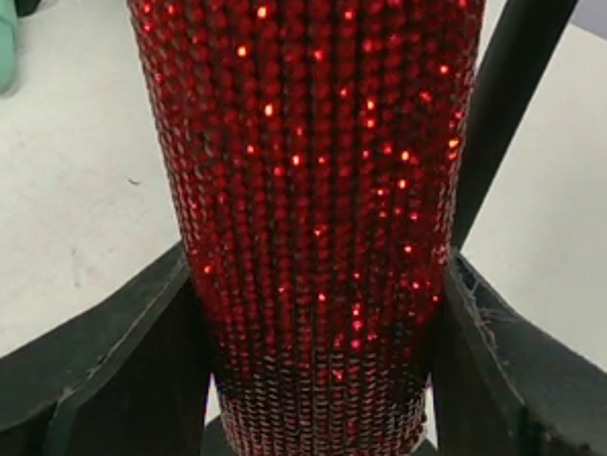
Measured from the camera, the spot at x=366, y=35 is 8.0 centimeters away.
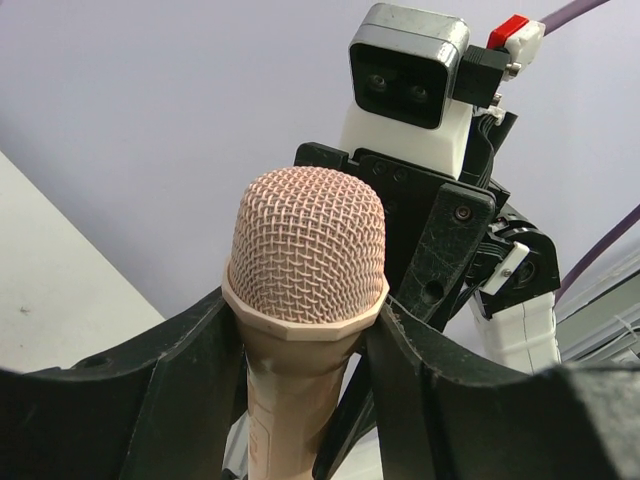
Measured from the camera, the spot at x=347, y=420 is 13.8 centimeters away.
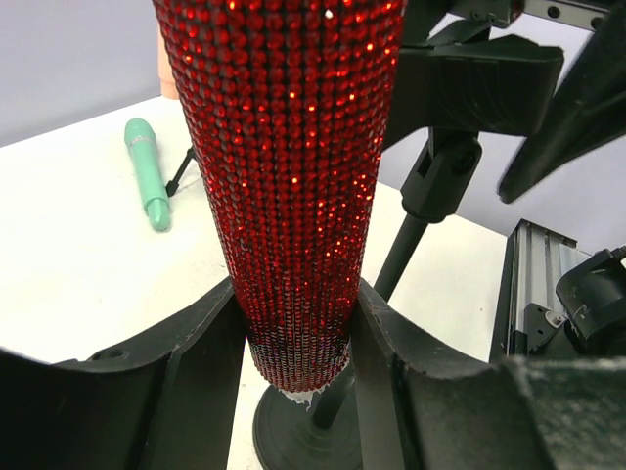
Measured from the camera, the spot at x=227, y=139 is 6.5 centimeters away.
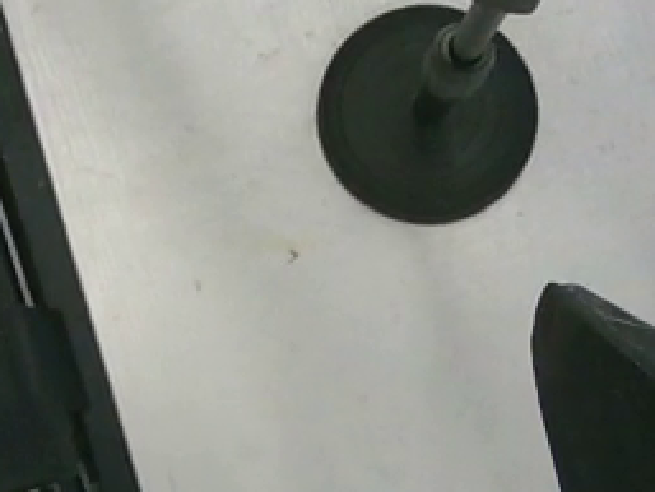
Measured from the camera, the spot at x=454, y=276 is 50.6 centimeters away.
